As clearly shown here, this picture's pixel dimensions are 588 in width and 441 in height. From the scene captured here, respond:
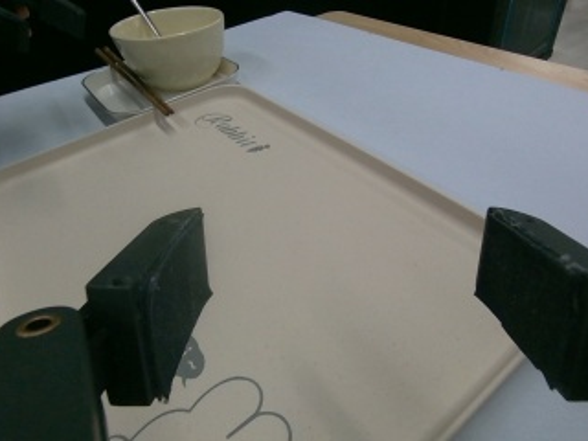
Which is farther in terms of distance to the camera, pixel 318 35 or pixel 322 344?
pixel 318 35

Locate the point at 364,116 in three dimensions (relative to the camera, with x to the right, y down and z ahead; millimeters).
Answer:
(67, -98, 374)

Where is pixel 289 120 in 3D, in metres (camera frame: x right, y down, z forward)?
(-0.004, -0.093, 0.370)

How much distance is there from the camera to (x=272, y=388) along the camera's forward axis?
18.8 centimetres

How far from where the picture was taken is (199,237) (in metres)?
0.10

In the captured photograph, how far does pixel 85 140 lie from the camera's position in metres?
0.38

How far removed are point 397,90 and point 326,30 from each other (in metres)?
0.24

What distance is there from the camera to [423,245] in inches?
9.40

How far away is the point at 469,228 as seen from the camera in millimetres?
241

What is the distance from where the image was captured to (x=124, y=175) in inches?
13.64

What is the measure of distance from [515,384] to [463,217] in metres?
0.11

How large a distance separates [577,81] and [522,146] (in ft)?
0.57

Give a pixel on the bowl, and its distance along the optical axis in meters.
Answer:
(171, 41), 0.403 meters

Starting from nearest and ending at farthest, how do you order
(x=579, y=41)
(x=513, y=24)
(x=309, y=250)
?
(x=309, y=250), (x=513, y=24), (x=579, y=41)

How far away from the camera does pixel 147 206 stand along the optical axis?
1.013ft

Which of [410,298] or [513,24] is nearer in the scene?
[410,298]

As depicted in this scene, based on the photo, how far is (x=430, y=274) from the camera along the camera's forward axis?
22.2 centimetres

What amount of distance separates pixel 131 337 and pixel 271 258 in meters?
0.18
